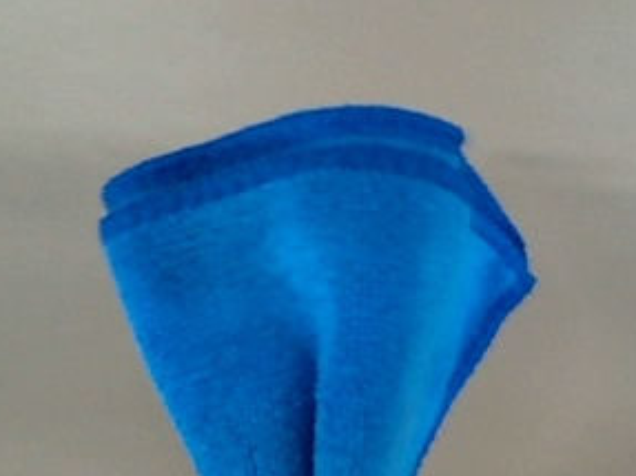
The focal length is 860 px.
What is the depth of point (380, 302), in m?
0.154
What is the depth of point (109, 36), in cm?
39.4
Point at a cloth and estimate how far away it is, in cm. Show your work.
Position in the image: (322, 271)
Edges: (192, 459), (519, 300)
Size in pixels = sqrt((519 - 192)^2 + (459 - 300)^2) = 364 px
Actual size: about 6.8 cm
Depth = focal length * actual size / size in pixels = 860 * 6.8 / 364 = 16.1 cm
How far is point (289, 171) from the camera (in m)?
0.155
